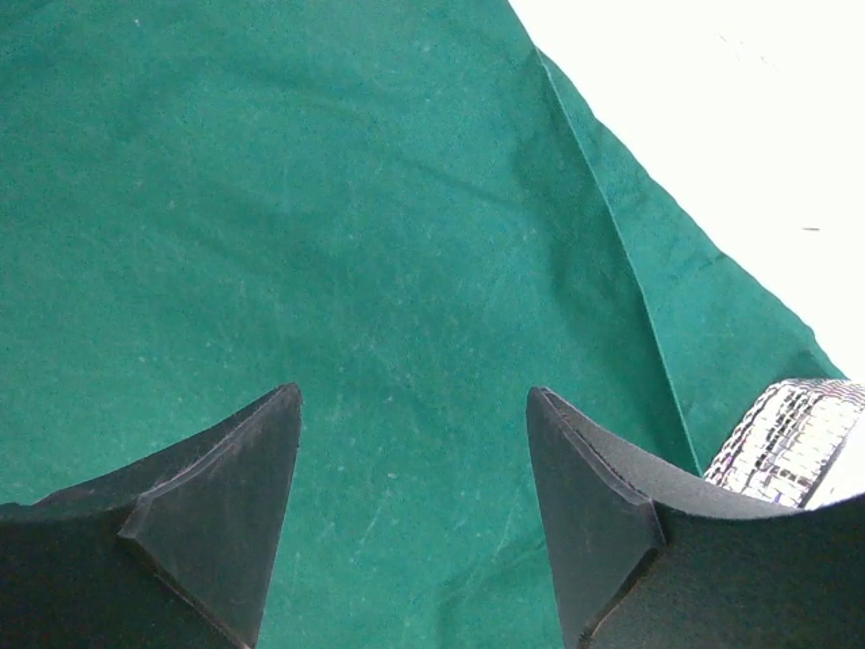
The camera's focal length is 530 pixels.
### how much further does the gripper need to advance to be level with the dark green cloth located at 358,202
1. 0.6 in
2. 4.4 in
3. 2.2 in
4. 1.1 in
2. 4.4 in

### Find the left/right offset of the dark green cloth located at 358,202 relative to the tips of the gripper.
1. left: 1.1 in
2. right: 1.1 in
1. left: 1.1 in

